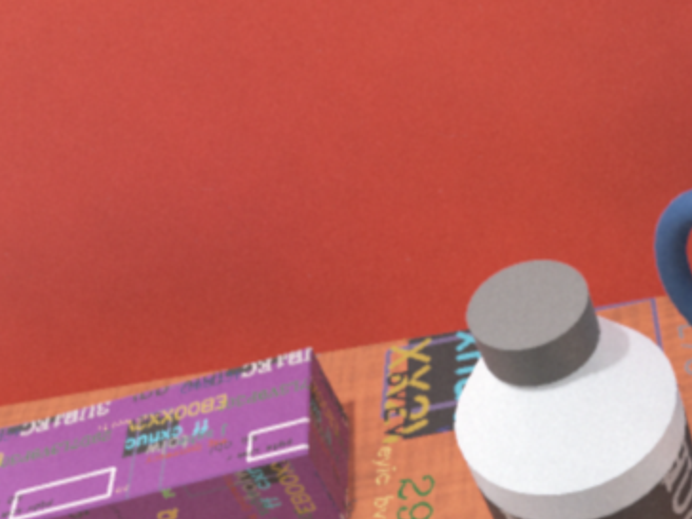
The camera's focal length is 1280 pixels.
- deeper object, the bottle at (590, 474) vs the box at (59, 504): box
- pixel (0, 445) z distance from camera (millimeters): 466
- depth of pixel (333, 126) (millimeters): 426
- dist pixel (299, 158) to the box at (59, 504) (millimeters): 140
